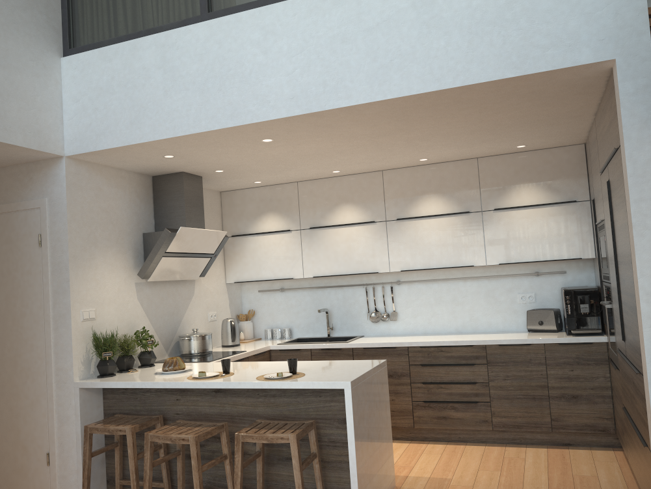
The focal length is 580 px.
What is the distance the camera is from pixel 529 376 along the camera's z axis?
15.1ft

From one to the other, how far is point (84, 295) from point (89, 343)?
1.11 ft

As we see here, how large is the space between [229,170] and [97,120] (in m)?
1.25

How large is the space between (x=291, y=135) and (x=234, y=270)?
236 centimetres

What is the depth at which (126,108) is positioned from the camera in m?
3.83

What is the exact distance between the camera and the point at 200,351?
4.89 m

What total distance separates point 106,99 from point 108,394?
2.05 meters

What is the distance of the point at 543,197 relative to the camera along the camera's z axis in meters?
4.85

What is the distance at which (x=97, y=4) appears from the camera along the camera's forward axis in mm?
4006

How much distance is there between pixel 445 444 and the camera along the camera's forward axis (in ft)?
15.7

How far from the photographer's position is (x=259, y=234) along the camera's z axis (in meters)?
5.80

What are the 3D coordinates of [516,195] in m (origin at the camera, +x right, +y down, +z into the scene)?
(1.63, -0.42, 4.93)

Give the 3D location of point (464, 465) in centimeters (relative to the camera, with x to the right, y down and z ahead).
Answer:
(102, 162, 424)

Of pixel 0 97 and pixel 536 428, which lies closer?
pixel 0 97

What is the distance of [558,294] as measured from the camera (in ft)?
16.7

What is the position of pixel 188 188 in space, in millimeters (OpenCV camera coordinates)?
(-1151, -471, 4855)

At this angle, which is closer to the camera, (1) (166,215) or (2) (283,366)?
(2) (283,366)

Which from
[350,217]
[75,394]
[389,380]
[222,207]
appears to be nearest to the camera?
[75,394]

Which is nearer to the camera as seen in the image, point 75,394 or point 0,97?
point 0,97

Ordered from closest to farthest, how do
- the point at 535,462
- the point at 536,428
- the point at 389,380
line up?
the point at 535,462, the point at 536,428, the point at 389,380

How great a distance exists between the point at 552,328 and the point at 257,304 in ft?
9.57

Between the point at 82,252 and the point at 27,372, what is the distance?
0.92 metres

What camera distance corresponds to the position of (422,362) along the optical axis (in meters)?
4.90
